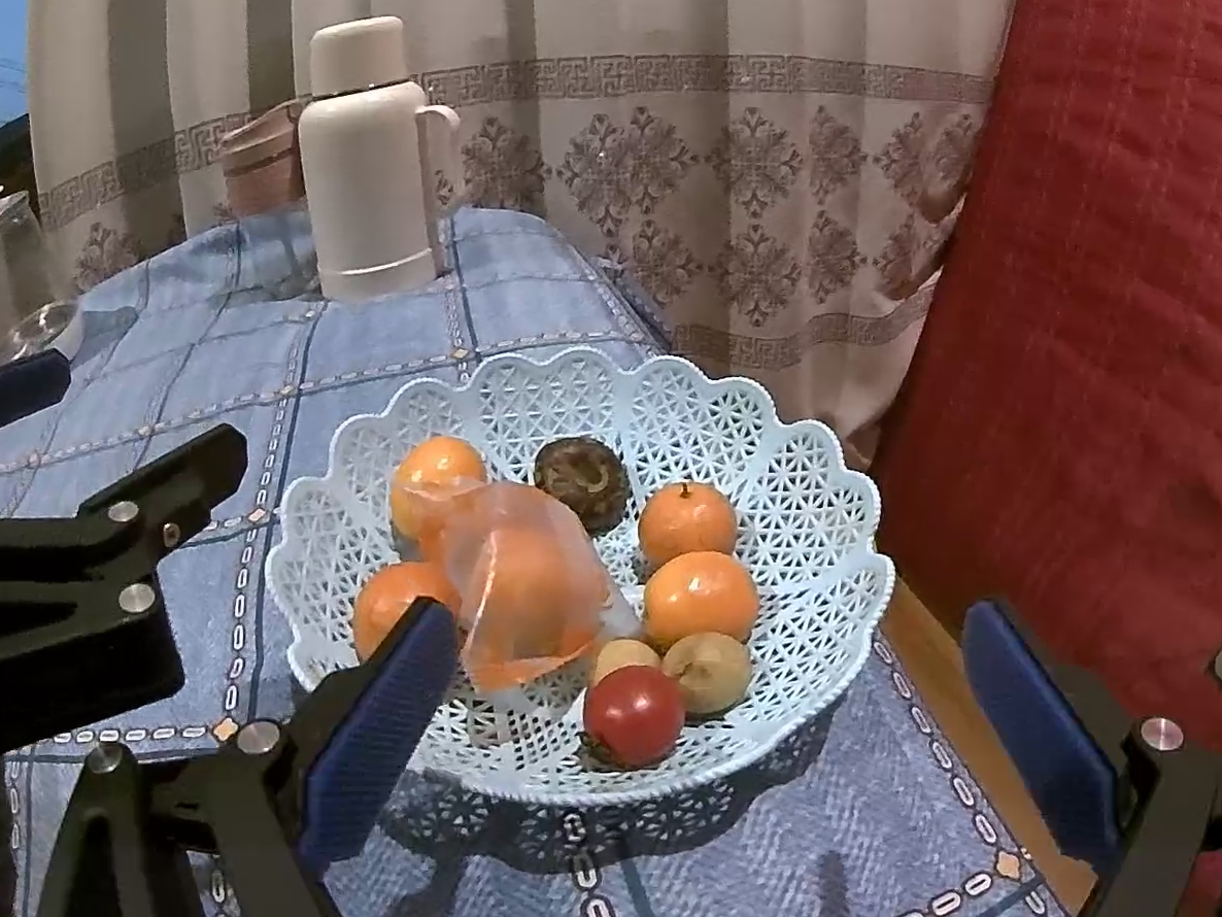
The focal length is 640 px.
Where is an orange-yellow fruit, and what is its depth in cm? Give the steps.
Position in the image: (702, 589)
Edge pixels: (644, 604), (755, 591)
Size in pixels = √((755 − 644)² + (604 − 591)²) = 112 px
Physical size ≈ 3.8 cm
Depth = focal length × physical size ÷ size in pixels = 640 × 3.8 ÷ 112 = 21.7 cm
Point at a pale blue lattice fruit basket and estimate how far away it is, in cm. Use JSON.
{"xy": [805, 511], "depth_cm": 25.1}
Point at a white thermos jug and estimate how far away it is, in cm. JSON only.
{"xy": [364, 115], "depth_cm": 41.2}
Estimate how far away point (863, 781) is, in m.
0.170
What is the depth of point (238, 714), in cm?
17.2
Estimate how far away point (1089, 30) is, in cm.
69.3
